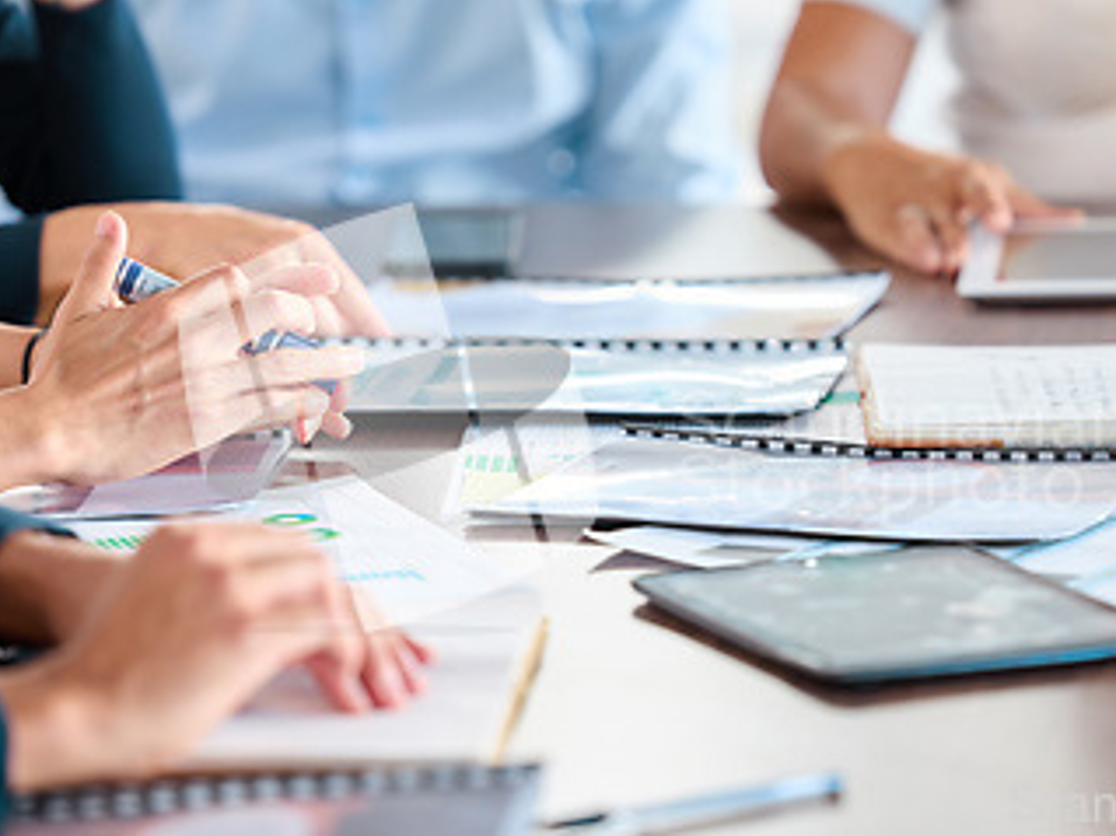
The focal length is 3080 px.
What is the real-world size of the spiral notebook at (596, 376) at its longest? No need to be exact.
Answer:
close to 0.3m
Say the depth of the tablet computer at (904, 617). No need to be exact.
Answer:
Around 1.4m.
